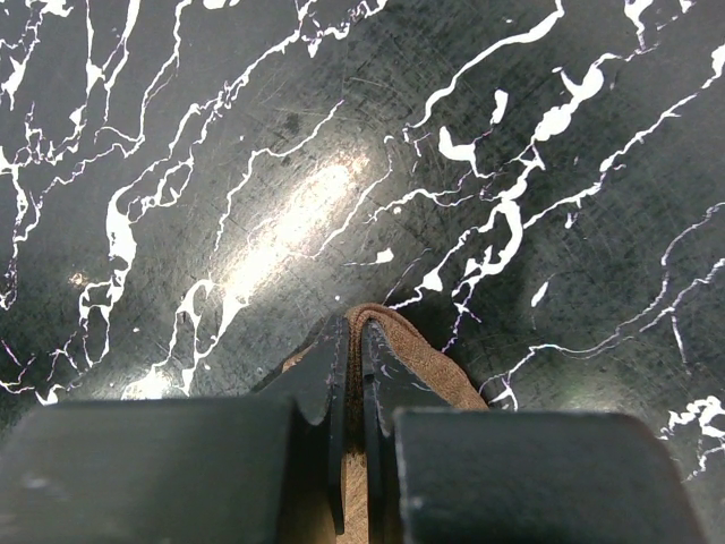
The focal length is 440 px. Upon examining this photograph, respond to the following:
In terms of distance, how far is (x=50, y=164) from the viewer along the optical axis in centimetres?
20.2

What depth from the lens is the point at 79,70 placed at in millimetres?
191

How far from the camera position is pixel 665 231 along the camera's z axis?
15.0 centimetres

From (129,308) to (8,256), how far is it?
0.236 feet

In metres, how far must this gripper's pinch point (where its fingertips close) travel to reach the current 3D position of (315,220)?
0.053

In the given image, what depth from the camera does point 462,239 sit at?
16.6 cm

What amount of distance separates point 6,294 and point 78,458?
24.6 centimetres

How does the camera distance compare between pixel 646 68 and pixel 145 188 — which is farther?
pixel 145 188

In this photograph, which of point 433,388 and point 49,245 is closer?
point 433,388

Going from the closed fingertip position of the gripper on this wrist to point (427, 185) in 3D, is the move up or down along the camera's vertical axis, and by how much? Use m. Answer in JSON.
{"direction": "up", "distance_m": 0.053}

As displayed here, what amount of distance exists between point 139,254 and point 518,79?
17.2cm

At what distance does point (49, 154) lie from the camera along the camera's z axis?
0.201 meters

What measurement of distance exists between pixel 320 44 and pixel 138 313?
14.1 centimetres

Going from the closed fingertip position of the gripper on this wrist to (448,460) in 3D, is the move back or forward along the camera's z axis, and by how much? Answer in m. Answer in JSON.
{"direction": "back", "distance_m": 0.106}

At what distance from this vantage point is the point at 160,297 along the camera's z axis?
199 mm

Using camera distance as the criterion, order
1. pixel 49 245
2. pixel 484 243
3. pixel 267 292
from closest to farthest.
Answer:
pixel 484 243, pixel 267 292, pixel 49 245

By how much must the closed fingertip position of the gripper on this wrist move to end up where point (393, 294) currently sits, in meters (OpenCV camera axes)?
(0.014, -0.012, 0.025)

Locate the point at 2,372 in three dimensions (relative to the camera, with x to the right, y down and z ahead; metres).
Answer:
(-0.188, 0.050, 0.227)

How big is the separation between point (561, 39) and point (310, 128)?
9.4 centimetres

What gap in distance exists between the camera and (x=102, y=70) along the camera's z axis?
189 mm

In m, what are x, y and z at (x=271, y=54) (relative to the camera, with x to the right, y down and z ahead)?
(-0.036, -0.087, 0.172)

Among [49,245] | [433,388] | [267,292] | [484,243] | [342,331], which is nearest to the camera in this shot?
[433,388]

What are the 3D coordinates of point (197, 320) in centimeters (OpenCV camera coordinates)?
(-7.4, 2.0, 19.7)

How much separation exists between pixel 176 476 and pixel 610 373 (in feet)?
0.547

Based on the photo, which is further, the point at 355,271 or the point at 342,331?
the point at 355,271

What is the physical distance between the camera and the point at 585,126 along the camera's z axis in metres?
0.151

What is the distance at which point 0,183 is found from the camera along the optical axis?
0.210m
